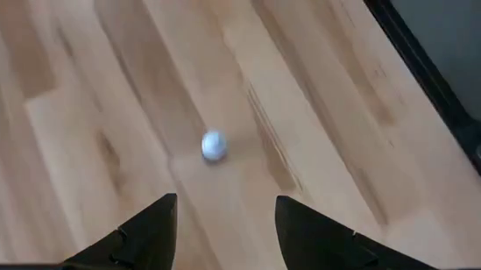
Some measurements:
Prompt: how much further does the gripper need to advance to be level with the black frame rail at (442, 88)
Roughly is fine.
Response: 6 in.

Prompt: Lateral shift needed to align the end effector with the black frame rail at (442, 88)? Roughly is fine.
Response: Approximately 8 in right.

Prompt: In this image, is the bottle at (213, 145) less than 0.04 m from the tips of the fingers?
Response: no

